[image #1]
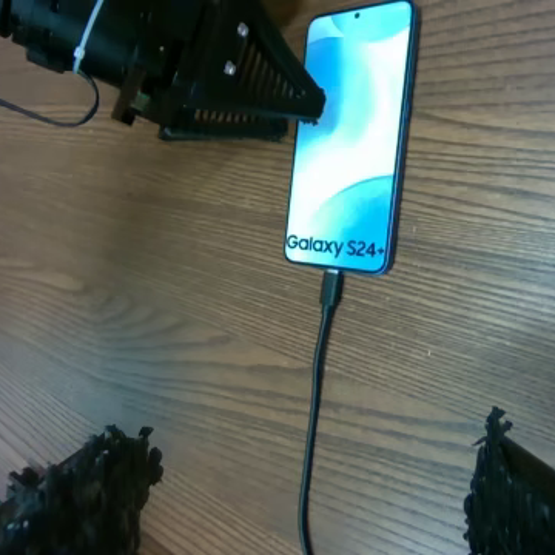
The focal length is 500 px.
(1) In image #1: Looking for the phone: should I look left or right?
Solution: right
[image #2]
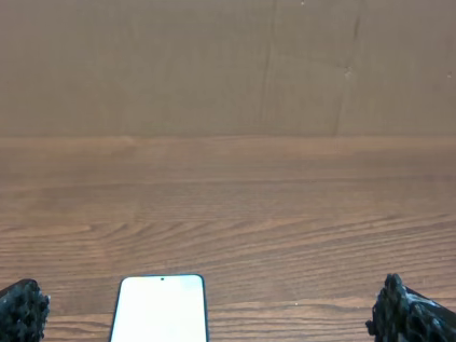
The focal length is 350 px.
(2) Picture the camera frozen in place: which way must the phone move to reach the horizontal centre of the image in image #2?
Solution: right
